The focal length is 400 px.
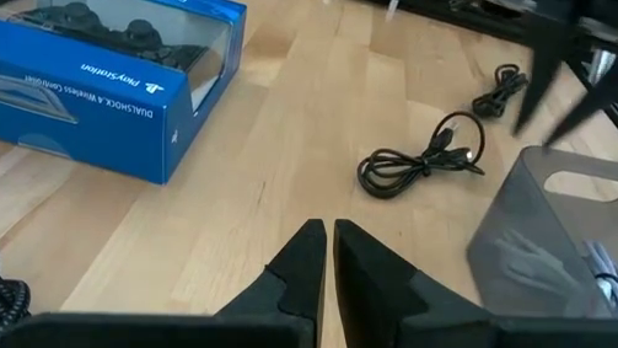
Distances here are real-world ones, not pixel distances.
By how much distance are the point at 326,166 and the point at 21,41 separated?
228 mm

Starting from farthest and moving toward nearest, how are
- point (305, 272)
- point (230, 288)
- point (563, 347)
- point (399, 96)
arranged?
point (399, 96) → point (230, 288) → point (305, 272) → point (563, 347)

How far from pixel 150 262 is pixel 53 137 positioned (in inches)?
4.39

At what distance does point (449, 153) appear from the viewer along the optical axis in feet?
1.156

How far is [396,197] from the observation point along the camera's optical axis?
322 mm

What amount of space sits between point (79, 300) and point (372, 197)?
0.210m

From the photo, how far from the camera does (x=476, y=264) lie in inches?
10.98

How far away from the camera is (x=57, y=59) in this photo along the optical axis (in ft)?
0.769

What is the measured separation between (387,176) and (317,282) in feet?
0.869

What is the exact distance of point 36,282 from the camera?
200 millimetres

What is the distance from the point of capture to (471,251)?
28.8 cm

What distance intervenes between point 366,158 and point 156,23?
0.711 ft

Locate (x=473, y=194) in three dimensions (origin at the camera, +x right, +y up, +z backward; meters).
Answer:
(0.142, -0.018, -0.350)

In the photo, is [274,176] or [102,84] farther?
[274,176]

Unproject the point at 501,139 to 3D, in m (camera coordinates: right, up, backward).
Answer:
(0.206, 0.037, -0.434)

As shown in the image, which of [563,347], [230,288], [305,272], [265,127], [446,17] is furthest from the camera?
[446,17]

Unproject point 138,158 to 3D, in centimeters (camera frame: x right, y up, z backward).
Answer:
(-11.3, 1.1, -25.6)

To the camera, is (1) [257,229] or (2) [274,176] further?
(2) [274,176]

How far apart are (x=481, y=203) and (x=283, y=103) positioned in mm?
198

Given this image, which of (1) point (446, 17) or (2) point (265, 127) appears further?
(1) point (446, 17)

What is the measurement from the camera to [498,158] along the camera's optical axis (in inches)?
15.93

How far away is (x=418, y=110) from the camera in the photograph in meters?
0.440

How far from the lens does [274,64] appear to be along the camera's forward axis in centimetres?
43.7
